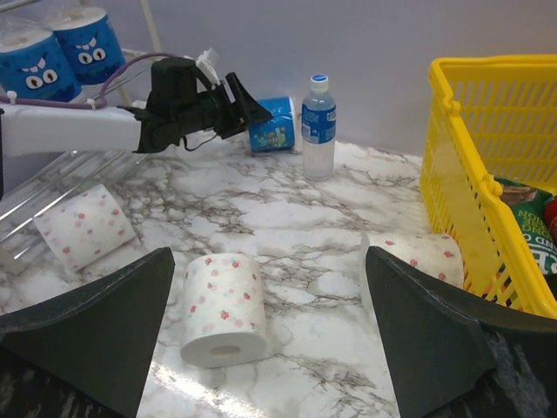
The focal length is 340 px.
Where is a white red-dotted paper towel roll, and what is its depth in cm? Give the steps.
Position in the image: (88, 225)
Endpoints: (69, 200), (100, 256)
Size in the image = √((100 − 69)² + (256 − 200)²) = 64 px
Actual size ≈ 10.2 cm
Depth = focal length × actual size / size in the image = 340 × 10.2 / 64 = 54.2 cm
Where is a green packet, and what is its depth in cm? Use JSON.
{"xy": [526, 200], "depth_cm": 53.0}
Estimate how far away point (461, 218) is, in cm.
43.6
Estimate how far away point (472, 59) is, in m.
0.52
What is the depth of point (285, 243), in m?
0.60
